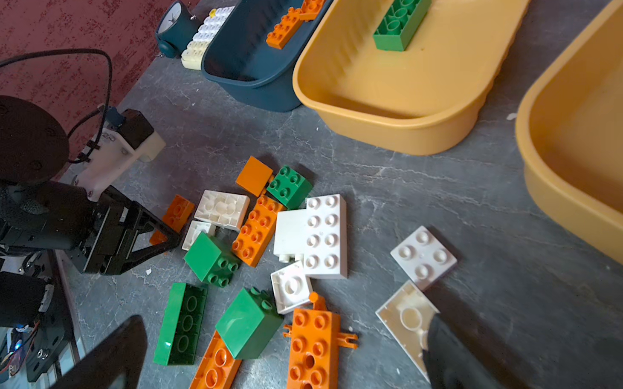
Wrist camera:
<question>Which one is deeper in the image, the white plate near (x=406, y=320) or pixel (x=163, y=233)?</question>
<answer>pixel (x=163, y=233)</answer>
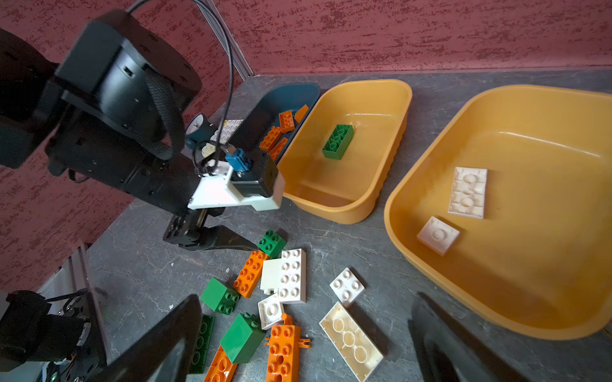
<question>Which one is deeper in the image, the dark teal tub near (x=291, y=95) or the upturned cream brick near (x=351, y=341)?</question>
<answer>the dark teal tub</answer>
